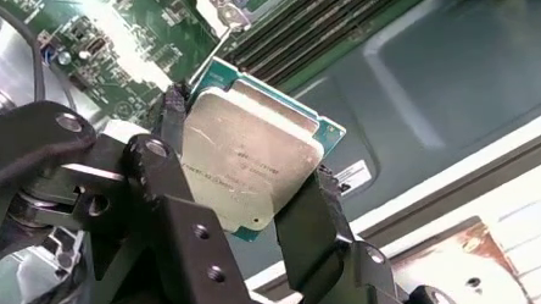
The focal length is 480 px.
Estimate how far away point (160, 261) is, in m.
0.084
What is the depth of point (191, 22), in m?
0.294
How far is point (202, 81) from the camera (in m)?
0.139
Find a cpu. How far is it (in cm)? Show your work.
Location: (247, 162)
Edges: (184, 120), (299, 187)
Span in pixels = √((299 - 184)² + (187 - 120)²) = 133 px
Physical span ≈ 4.2 cm
Distance = focal length · physical span / span in pixels = 480 · 4.2 / 133 = 15.2 cm
